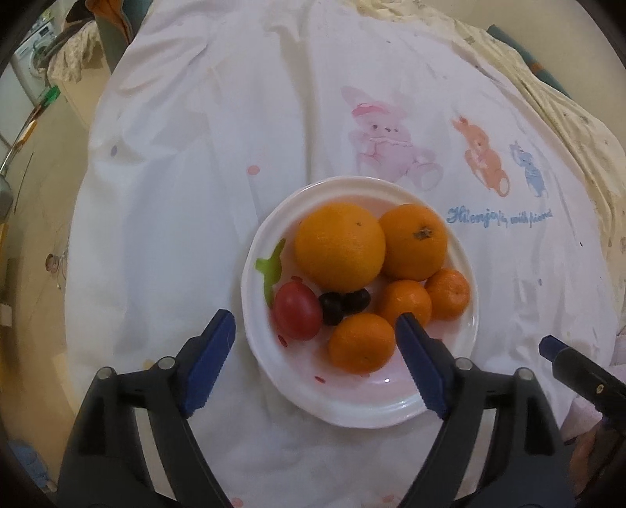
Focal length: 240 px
What's the depth to the surface at (227, 321) in mm?
Answer:
Looks like 105 millimeters.
What's the depth to the surface at (438, 62) in mm?
Answer:
Looks like 353 millimeters.
What's the depth to the surface at (211, 296) in mm?
Answer:
Looks like 152 millimeters.
What's the depth to the surface at (305, 125) in mm?
Answer:
Looks like 217 millimeters.
